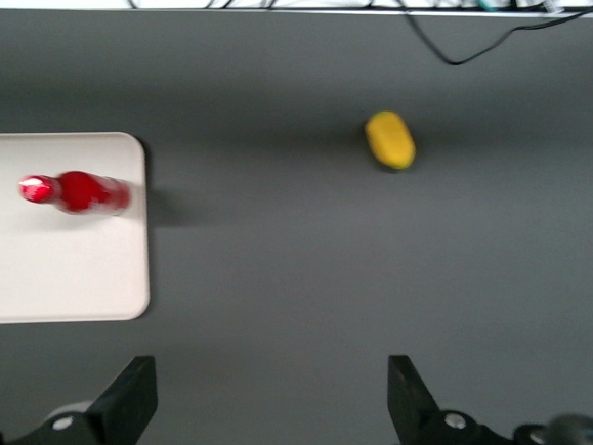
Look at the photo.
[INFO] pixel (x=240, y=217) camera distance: 578 millimetres
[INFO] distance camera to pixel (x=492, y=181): 603 millimetres
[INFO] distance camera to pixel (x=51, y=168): 559 millimetres
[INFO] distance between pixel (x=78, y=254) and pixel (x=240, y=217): 238 millimetres
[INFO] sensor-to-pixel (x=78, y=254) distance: 562 millimetres
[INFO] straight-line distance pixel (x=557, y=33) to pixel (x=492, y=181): 251 millimetres
